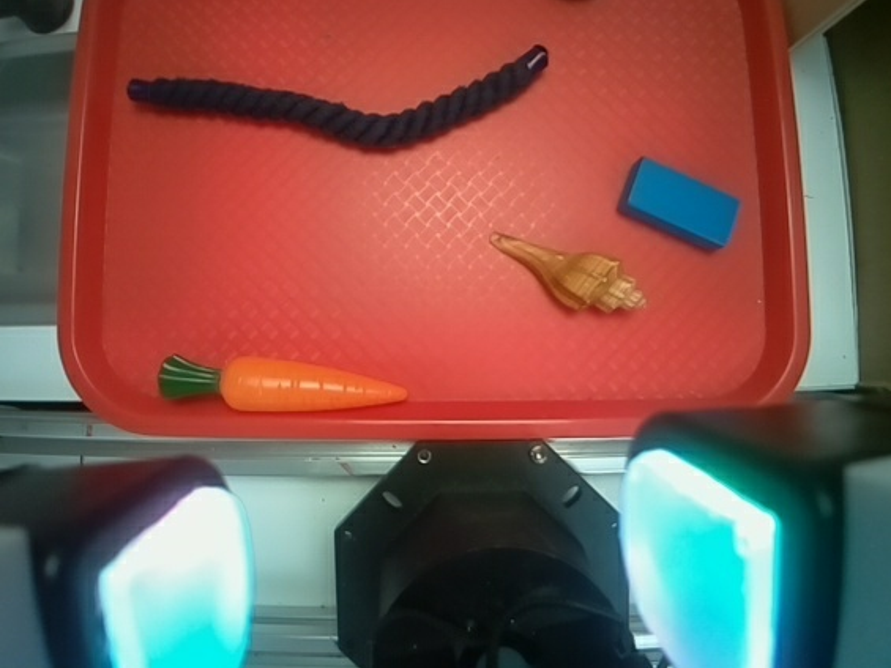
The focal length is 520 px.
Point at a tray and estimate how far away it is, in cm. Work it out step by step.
Pixel: (106, 156)
Edge pixels: (65, 180), (798, 180)
Apparent size = 798 - 65 = 733 px
Physical size ≈ 40.4 cm
Depth = focal length × physical size / apparent size = 520 × 40.4 / 733 = 28.7 cm
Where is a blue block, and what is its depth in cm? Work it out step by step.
Pixel: (682, 204)
Edge pixels: (628, 182), (734, 229)
Apparent size = √((734 - 628)² + (229 - 182)²) = 116 px
Physical size ≈ 6.4 cm
Depth = focal length × physical size / apparent size = 520 × 6.4 / 116 = 28.7 cm
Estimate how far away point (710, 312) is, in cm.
28.3
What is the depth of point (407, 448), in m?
0.28
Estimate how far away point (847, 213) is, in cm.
28.8
